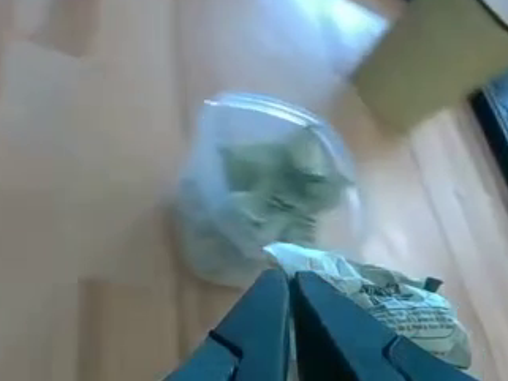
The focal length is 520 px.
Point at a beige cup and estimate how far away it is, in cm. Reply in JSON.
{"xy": [467, 30], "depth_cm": 35.6}
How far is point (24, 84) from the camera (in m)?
0.25
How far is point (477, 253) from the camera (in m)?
0.40
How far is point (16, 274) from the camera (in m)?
0.20
